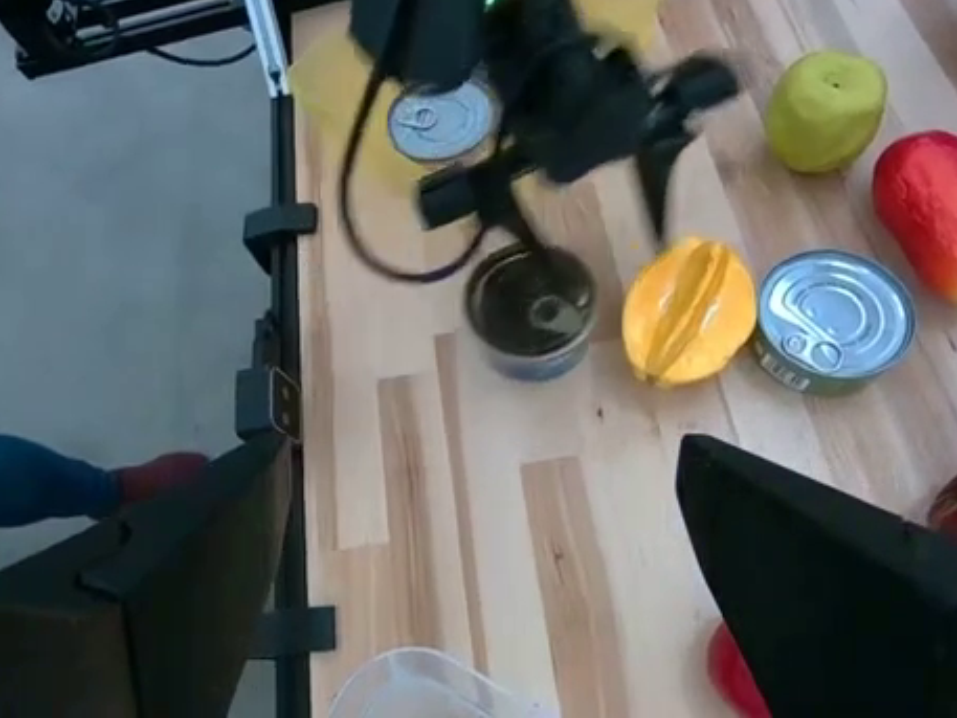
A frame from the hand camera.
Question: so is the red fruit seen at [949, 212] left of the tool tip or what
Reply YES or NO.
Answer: NO

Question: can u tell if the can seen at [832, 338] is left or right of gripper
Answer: right

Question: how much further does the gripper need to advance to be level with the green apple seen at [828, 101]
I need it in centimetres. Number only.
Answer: 35.9

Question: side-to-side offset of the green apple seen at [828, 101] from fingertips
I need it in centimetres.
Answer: right by 24.8

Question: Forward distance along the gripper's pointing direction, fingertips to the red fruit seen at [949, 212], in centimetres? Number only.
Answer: 30.3

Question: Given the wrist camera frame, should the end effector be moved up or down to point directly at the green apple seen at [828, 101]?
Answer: up

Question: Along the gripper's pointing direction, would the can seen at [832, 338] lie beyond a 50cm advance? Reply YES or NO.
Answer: NO

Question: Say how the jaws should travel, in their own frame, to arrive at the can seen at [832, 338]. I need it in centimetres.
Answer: right by 23.0, down by 7.9, forward by 27.5

